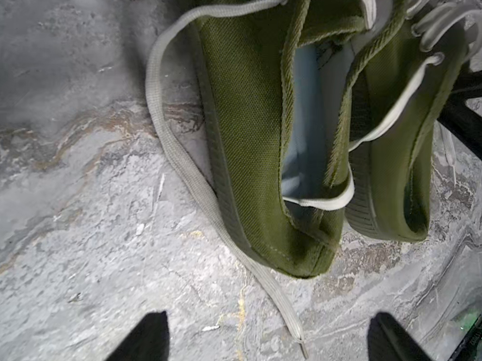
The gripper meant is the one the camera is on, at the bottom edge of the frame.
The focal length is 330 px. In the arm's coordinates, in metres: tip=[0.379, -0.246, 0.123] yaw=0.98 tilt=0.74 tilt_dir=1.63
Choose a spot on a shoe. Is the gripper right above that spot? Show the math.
Shoe: pixel (405, 83)
Spot straight below the gripper: (156, 237)
Gap right in the image ≈ 0.126 m
Gap up in the image ≈ 0.082 m
Image right, in the arm's axes = (cos(yaw), sin(yaw)) = (cos(0.98), sin(0.98)) = (0.557, 0.830)
Image up, in the arm's axes = (-sin(yaw), cos(yaw)) = (-0.830, 0.557)
Move = gap right * image right + gap up * image up = 0.126 * (0.557, 0.830) + 0.082 * (-0.830, 0.557) = (0.002, 0.150) m
Goal = tip + move = (0.379, -0.246) + (0.002, 0.150) = (0.381, -0.096) m
Distance to move = sqrt(0.002^2 + 0.150^2) = 0.150 m
Lined up (within 0.02 m)? 0.150 >= 0.02, so no
